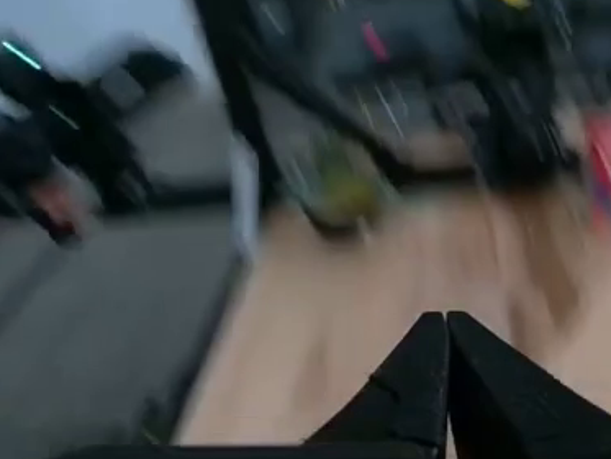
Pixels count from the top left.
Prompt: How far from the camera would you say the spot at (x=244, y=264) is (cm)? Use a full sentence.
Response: The spot at (x=244, y=264) is at a depth of 71.6 cm.

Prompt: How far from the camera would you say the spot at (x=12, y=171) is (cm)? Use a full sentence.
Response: The spot at (x=12, y=171) is at a depth of 67.0 cm.

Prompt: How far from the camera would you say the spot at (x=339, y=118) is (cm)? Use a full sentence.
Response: The spot at (x=339, y=118) is at a depth of 72.9 cm.

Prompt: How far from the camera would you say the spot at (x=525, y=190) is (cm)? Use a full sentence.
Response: The spot at (x=525, y=190) is at a depth of 69.8 cm.

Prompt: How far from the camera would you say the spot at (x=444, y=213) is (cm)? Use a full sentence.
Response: The spot at (x=444, y=213) is at a depth of 70.1 cm.

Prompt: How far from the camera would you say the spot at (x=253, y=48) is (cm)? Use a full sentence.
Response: The spot at (x=253, y=48) is at a depth of 69.2 cm.

